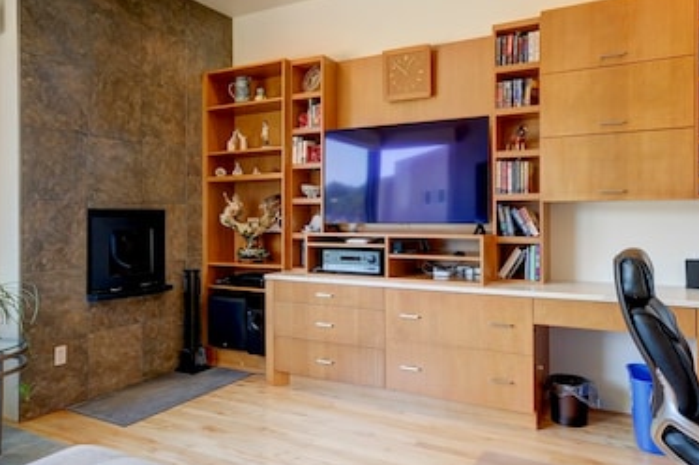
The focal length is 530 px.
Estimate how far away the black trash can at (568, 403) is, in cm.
298.7
